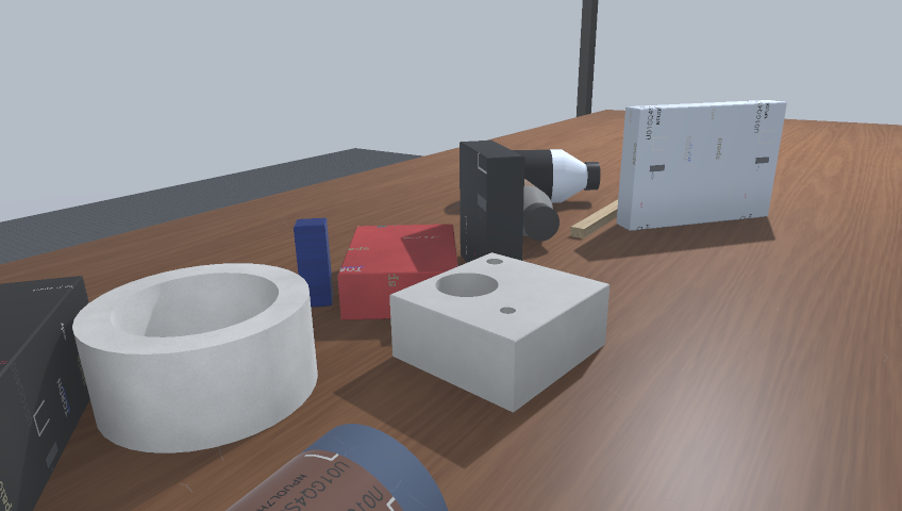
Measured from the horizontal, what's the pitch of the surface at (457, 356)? 90 degrees
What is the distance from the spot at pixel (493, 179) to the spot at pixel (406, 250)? 7.5cm
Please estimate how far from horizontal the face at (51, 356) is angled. 90 degrees
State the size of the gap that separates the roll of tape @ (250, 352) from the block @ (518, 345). 4.2cm
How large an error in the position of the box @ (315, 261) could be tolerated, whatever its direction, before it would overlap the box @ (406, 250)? 0.9cm
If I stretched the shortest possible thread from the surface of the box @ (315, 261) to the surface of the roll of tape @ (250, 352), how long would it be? 4.5cm
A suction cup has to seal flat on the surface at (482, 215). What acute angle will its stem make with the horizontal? 0 degrees
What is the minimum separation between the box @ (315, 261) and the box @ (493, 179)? 10.6cm
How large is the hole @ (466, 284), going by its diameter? 3.5cm
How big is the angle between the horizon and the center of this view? 20 degrees
